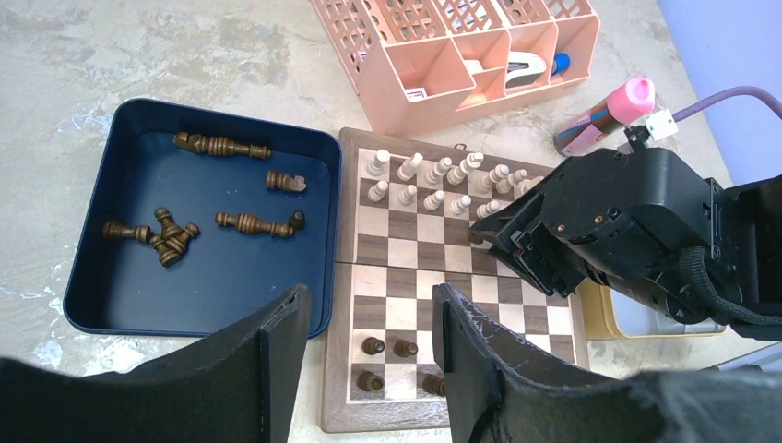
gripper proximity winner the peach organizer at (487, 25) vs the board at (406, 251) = board
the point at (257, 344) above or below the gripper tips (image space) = below
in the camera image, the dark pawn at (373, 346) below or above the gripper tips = below
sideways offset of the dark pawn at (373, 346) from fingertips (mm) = 13 to the left
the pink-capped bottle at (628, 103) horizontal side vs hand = right
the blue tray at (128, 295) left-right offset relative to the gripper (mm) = 212 to the left
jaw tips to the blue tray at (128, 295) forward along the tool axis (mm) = 93
